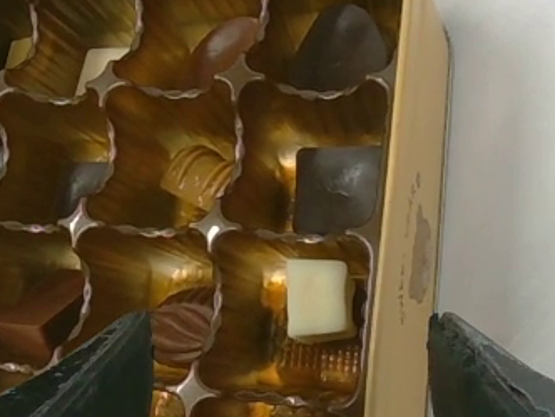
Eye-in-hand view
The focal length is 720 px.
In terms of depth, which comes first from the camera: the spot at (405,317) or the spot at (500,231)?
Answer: The spot at (405,317)
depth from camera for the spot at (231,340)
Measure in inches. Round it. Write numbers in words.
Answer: Eight inches
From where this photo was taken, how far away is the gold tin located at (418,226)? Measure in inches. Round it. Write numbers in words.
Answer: Eight inches
